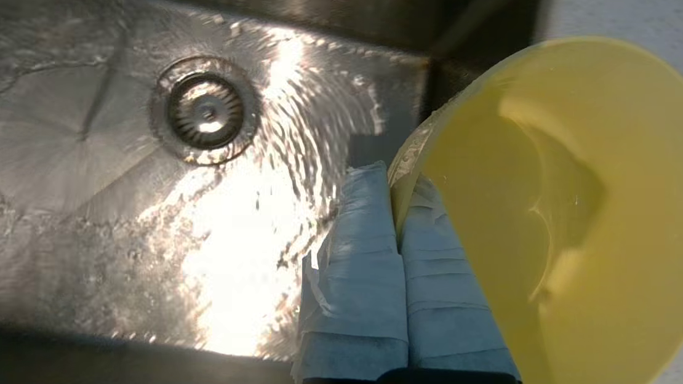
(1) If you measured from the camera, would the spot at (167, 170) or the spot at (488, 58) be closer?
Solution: The spot at (488, 58).
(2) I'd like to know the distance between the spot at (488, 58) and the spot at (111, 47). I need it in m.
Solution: 0.402 m.
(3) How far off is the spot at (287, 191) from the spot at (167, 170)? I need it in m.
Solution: 0.139 m.
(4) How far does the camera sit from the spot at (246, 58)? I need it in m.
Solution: 0.462 m.
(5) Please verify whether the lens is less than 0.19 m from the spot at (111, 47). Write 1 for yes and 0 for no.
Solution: 0
